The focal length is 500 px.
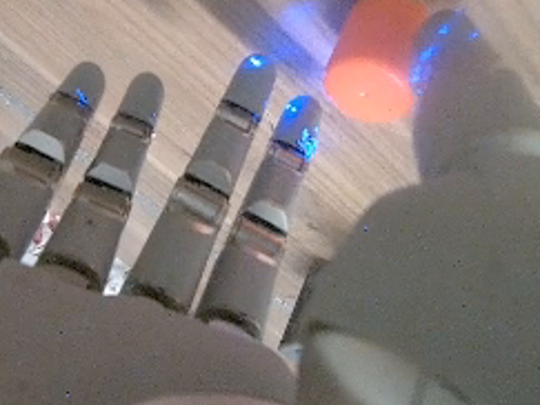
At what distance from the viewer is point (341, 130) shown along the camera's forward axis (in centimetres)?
21.2

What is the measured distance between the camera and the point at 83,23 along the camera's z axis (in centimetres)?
22.1

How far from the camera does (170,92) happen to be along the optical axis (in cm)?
24.0

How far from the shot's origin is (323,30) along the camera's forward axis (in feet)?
0.56

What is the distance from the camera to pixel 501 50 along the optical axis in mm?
152

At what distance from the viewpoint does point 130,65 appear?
0.775 ft

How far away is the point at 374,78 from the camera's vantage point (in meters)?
0.14

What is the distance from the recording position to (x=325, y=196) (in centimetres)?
26.5
